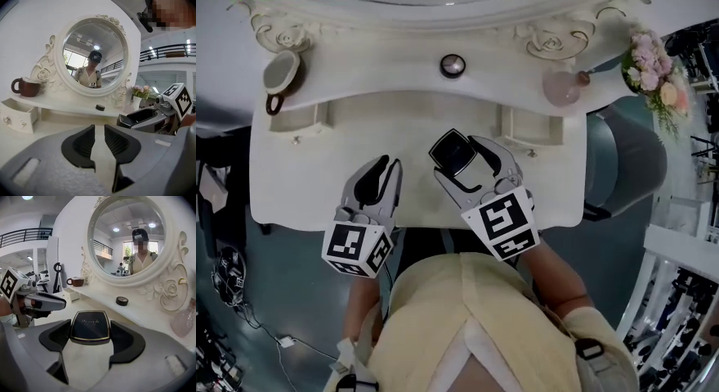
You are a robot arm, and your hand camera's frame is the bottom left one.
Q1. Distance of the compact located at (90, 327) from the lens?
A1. Close to 98 millimetres.

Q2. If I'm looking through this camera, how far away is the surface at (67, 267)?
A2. Its depth is about 762 millimetres.

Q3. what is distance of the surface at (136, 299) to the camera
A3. The depth is 246 millimetres.

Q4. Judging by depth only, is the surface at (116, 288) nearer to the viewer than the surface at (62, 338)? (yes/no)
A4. No.

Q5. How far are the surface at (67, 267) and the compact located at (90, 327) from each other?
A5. Straight line: 935 millimetres.

